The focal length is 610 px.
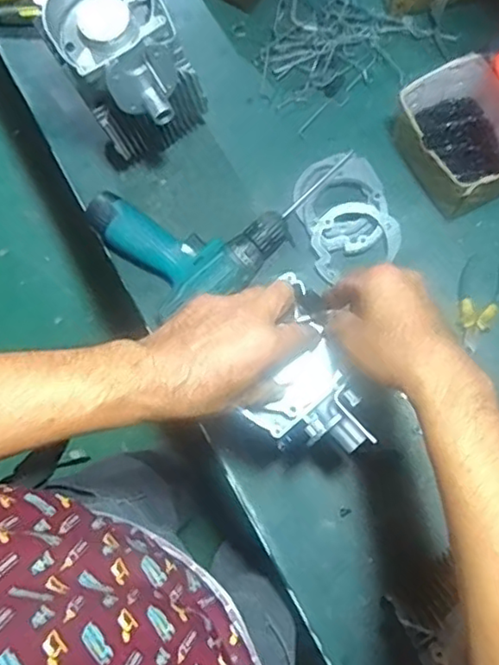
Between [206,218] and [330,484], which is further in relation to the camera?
[206,218]

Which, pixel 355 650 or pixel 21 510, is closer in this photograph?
pixel 21 510

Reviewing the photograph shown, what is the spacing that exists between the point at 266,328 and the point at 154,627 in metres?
0.211

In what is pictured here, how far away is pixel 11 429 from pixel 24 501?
0.044 metres

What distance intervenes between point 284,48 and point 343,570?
66.1cm

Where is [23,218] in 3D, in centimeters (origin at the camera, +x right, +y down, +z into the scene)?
(-56.1, -28.8, 159.6)

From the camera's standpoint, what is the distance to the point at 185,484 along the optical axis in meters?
1.173

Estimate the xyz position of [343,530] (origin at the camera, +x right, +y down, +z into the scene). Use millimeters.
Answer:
(108, 226, 699)

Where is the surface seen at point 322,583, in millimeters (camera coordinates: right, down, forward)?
(84, 283, 692)

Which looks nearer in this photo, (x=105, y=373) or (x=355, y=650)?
(x=105, y=373)

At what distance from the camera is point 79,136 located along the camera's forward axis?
32.94 inches

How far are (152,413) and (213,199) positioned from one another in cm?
44.0

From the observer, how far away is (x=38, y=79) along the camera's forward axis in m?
0.847

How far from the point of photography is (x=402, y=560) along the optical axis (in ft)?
2.238

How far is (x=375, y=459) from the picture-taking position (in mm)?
712

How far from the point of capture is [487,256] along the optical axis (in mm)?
727

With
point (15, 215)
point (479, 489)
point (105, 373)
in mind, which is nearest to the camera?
point (479, 489)

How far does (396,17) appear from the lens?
2.625 feet

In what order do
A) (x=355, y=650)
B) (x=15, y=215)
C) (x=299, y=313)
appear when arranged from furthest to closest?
1. (x=15, y=215)
2. (x=355, y=650)
3. (x=299, y=313)

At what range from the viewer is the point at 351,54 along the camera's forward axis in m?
0.795

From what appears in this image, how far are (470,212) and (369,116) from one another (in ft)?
0.603

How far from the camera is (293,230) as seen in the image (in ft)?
2.568

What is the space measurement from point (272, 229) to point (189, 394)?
13.94 inches
